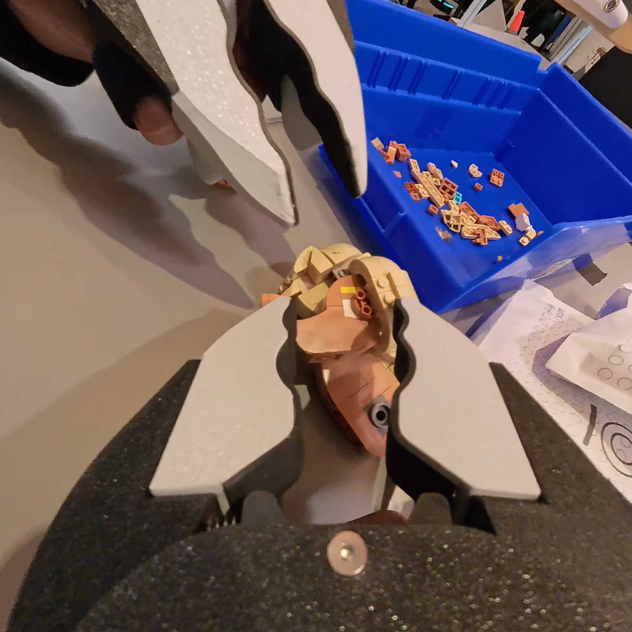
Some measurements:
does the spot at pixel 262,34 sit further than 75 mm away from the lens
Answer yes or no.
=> Yes
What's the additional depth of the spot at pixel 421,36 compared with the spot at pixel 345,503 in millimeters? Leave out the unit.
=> 111
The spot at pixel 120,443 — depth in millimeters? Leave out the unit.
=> 73
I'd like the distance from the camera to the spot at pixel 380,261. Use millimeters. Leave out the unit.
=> 154
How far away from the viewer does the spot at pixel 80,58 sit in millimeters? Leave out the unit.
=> 175
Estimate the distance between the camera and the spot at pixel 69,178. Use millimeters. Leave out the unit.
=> 202
